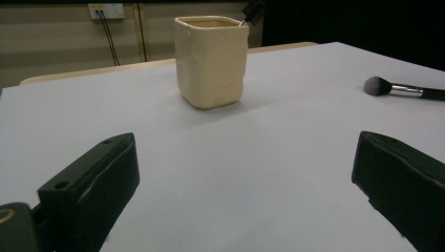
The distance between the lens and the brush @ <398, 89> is 381mm.
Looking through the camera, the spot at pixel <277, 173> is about 226mm away.
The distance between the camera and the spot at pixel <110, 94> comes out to 348mm.
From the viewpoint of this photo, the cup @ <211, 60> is 276mm away.
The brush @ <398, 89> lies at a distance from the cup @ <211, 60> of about 328mm.
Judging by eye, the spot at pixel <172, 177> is 216mm from the camera.
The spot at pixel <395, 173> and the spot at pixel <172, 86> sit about 350mm from each other.
